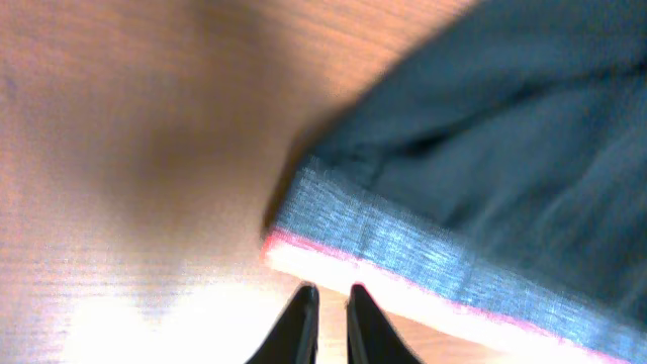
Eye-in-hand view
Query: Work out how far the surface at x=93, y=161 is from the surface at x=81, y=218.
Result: 1.0 inches
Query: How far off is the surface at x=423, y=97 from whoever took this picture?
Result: 7.9 inches
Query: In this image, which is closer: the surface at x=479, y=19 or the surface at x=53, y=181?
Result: the surface at x=53, y=181
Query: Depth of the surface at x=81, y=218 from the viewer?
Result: 5.4 inches
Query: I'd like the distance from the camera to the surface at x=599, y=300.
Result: 10.1 inches
